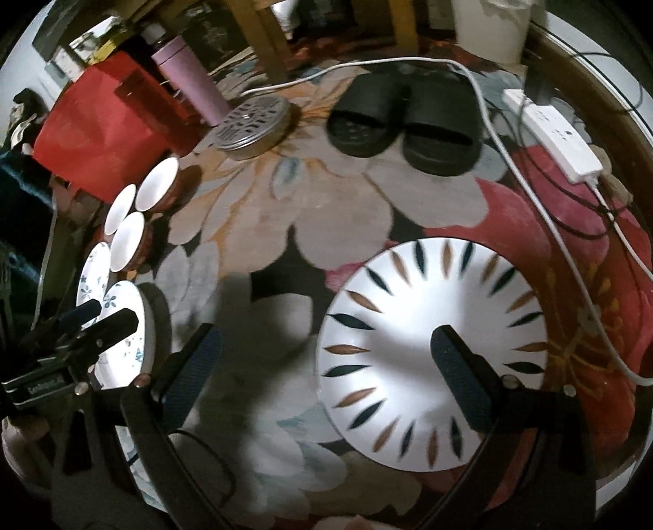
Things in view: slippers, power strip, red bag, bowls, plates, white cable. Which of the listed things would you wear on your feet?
Slippers
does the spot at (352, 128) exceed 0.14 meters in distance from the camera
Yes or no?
Yes
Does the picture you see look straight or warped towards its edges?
Warped, like a fisheye view
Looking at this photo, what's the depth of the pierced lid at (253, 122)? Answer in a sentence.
The distance between the camera and the pierced lid at (253, 122) comes out to 0.34 meters.
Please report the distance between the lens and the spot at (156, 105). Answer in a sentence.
Seen from the camera, the spot at (156, 105) lies at a depth of 0.32 meters.
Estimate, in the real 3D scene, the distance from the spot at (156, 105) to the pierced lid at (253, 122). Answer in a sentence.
The distance separating the spot at (156, 105) and the pierced lid at (253, 122) is roughly 0.21 meters.
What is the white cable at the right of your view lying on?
A floral-patterned surface
